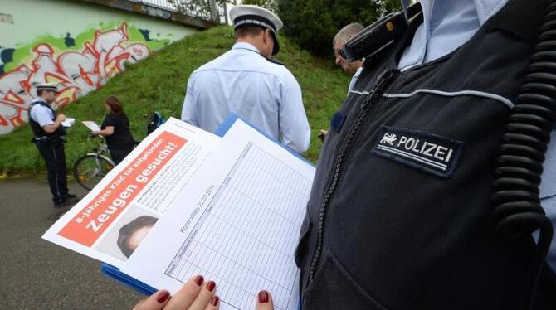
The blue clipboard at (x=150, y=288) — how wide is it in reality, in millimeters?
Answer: 221
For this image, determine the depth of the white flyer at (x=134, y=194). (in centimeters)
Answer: 45.0
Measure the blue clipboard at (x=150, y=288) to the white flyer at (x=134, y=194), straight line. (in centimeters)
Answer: 11.0
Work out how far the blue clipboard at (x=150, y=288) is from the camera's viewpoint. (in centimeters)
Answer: 40.9
